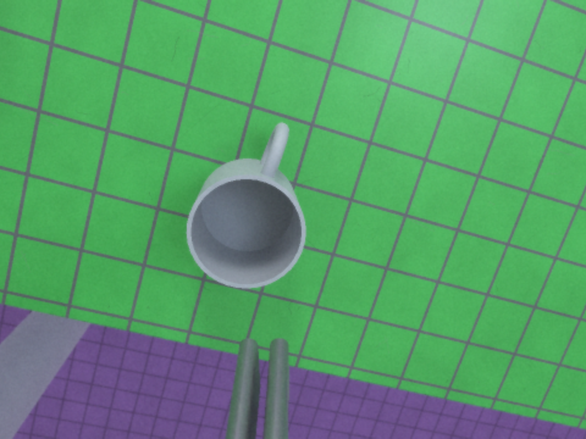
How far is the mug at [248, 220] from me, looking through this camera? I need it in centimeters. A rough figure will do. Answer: 43 centimeters
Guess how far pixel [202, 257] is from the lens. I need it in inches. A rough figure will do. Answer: 14 inches
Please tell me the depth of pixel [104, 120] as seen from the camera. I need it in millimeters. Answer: 401 millimeters
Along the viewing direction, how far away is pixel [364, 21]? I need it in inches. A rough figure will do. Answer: 16 inches
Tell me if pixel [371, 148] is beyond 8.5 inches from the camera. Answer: yes
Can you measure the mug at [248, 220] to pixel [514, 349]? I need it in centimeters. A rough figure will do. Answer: 29 centimeters
